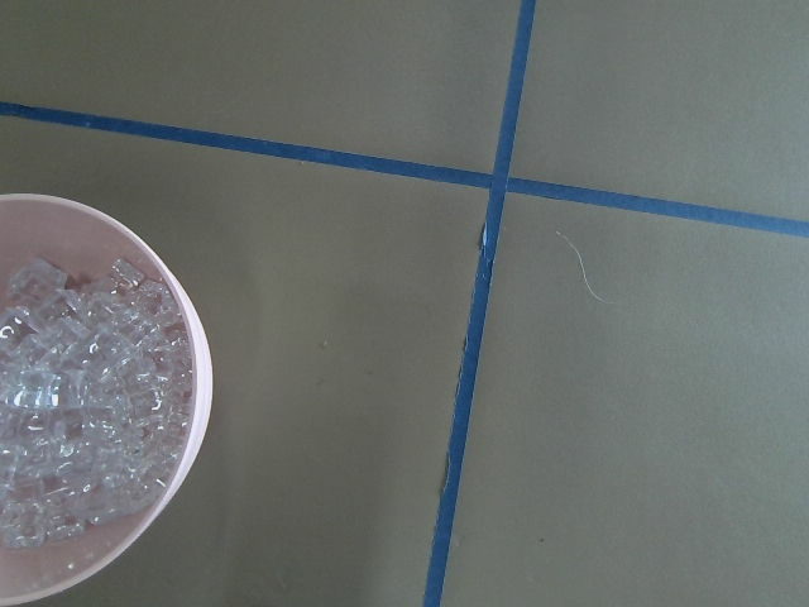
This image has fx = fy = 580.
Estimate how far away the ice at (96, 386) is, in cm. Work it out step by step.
Actual size ≈ 14.5 cm
Opposite edges: (96, 278), (96, 525)
Size in pixels = 525 − 278 = 247 px
Depth = focal length × actual size ÷ size in pixels = 580 × 14.5 ÷ 247 = 34.0 cm
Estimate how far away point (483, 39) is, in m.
0.407
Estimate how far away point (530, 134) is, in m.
0.396
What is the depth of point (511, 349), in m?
0.377
